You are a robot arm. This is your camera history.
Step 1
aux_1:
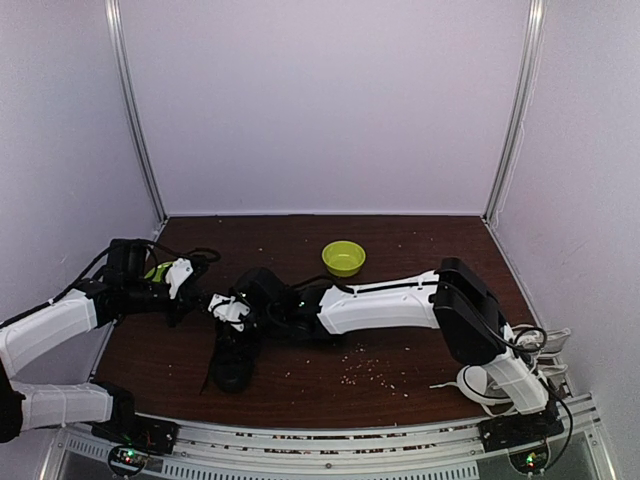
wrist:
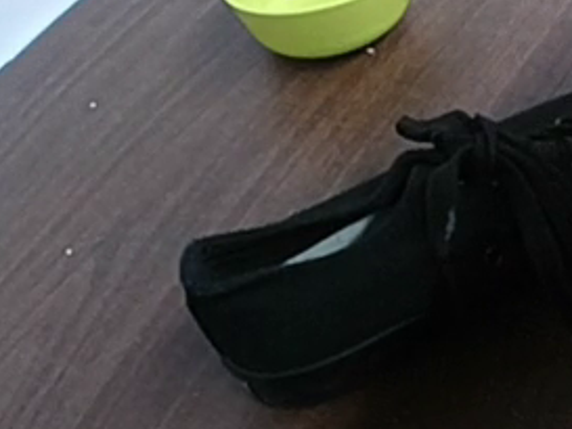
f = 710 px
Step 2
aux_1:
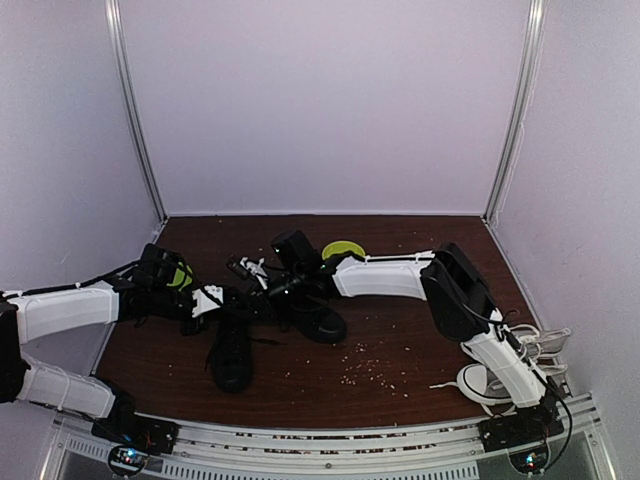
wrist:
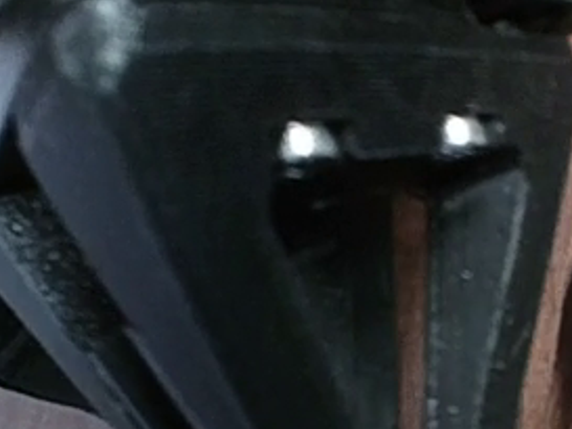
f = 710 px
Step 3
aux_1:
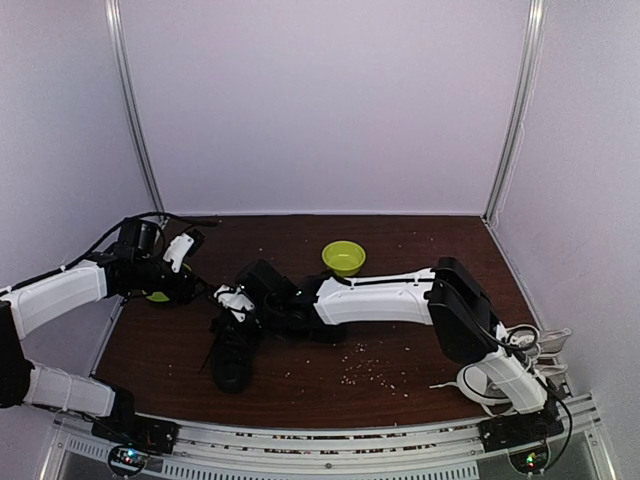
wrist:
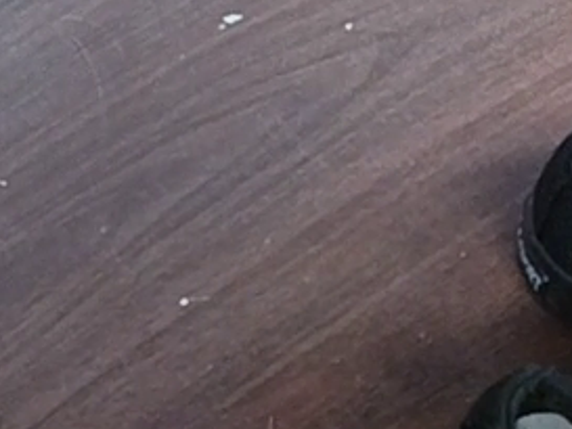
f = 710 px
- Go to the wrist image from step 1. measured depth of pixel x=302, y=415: 26.3 cm
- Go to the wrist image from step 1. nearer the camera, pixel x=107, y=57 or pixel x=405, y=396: Pixel x=405, y=396
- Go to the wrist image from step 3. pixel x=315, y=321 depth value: 24.4 cm
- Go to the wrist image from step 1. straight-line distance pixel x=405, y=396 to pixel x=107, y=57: 33.4 cm
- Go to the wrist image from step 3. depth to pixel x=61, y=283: 26.8 cm
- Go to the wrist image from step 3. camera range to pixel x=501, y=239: 24.8 cm
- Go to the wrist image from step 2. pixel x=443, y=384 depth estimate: 7.8 cm
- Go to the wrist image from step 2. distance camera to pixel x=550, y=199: 8.1 cm
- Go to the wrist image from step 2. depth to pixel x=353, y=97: 6.3 cm
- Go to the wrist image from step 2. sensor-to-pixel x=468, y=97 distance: 7.2 cm
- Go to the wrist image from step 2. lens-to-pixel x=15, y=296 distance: 9.2 cm
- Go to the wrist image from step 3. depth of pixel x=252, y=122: 29.2 cm
